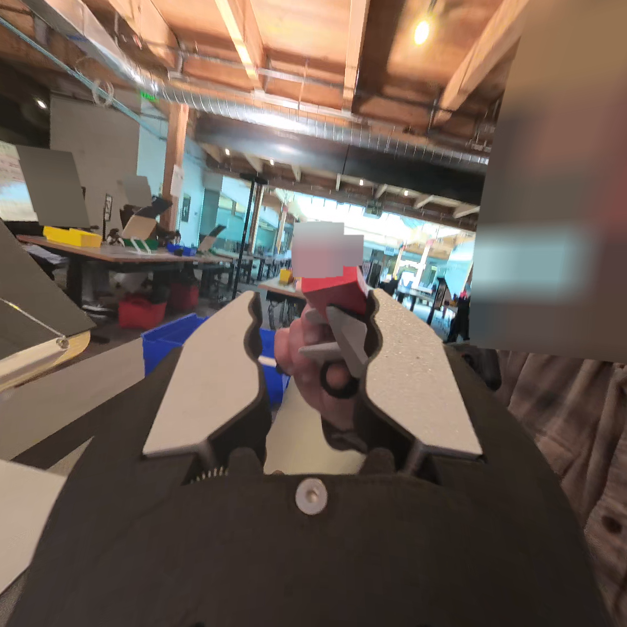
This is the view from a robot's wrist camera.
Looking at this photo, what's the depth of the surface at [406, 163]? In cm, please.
Approximately 397.8 cm.
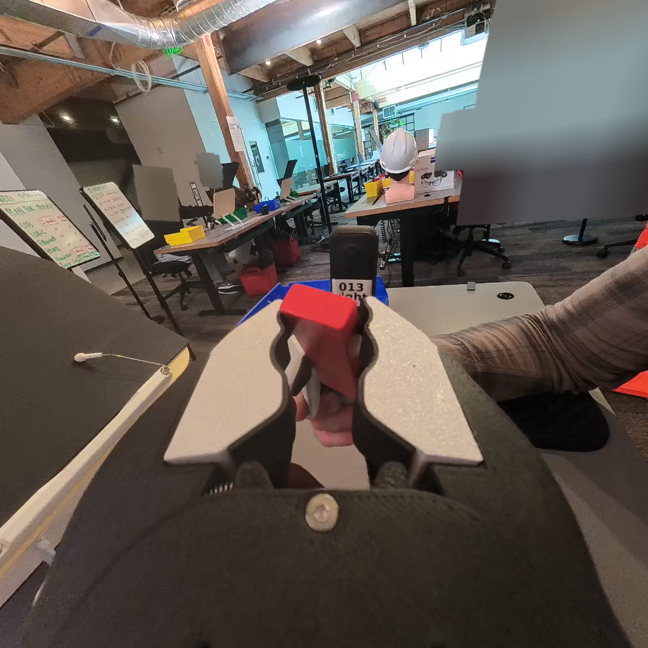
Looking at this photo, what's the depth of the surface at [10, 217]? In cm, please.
Approximately 100.4 cm.
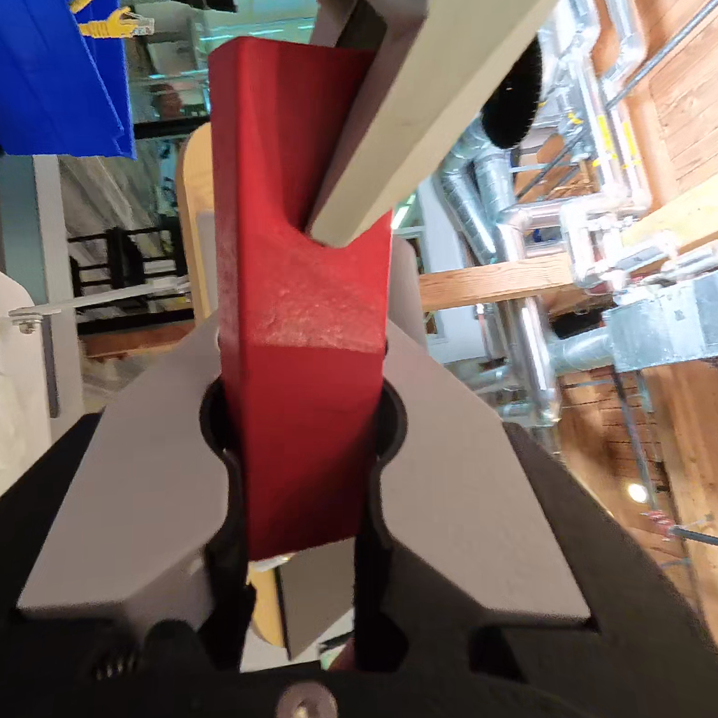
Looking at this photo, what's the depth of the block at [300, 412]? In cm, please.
Approximately 9.4 cm.
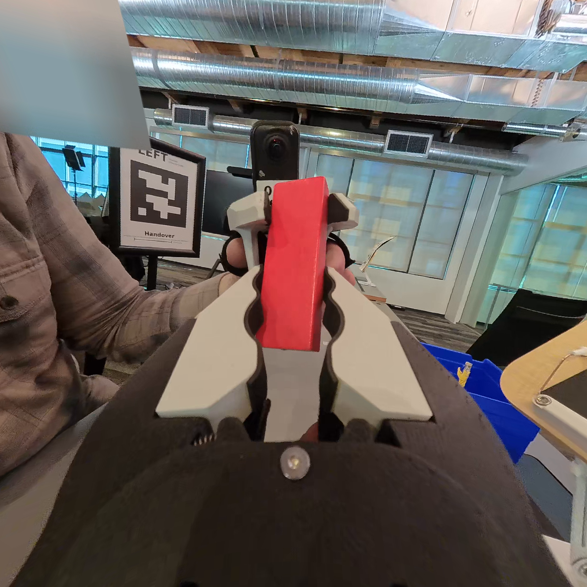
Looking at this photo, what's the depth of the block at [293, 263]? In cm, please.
Approximately 11.8 cm.
